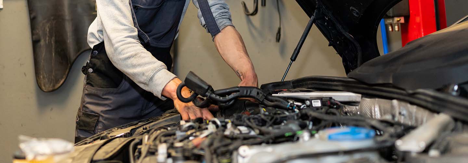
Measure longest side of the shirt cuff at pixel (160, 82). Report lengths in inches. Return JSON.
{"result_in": 4.0}
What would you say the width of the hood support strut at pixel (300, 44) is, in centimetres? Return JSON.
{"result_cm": 2.1}
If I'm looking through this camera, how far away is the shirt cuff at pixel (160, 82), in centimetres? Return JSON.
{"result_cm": 196.1}
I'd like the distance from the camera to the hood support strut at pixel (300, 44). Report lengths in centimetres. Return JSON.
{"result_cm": 223.4}
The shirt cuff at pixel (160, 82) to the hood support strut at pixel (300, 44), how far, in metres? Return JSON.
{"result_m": 0.628}
